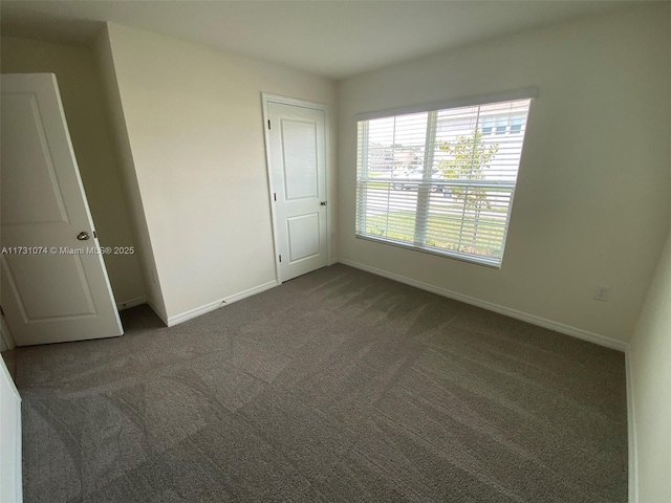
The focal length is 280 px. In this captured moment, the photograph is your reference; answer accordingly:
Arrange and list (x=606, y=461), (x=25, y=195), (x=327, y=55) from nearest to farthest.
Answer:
(x=606, y=461) → (x=25, y=195) → (x=327, y=55)

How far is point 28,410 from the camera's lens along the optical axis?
66.1 inches

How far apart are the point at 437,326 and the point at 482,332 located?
1.20 ft

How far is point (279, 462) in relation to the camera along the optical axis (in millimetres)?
1383

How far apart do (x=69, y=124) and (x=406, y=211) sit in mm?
3196

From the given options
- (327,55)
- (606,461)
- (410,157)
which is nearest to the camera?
(606,461)

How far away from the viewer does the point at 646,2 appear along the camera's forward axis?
5.48 ft

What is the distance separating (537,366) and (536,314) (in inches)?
25.8

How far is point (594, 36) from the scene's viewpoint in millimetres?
1856

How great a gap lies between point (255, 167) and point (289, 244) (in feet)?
3.27

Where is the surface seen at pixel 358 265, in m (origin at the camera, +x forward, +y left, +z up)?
(3.85, -0.31, -0.20)

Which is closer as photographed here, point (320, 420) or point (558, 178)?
point (320, 420)

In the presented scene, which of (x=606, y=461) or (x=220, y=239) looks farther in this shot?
(x=220, y=239)

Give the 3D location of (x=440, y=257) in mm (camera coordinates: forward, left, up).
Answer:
(2980, -1125, -62)

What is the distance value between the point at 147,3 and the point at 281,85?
132 cm

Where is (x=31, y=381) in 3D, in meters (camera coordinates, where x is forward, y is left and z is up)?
(1.89, 2.06, -0.88)

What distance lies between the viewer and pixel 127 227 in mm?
2770

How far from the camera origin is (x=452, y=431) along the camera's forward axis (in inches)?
60.6

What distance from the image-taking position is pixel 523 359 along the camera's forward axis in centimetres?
207

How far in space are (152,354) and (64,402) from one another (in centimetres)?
53

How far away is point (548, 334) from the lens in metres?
2.36

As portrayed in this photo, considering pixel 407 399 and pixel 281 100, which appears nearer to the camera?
pixel 407 399

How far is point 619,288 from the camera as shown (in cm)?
208
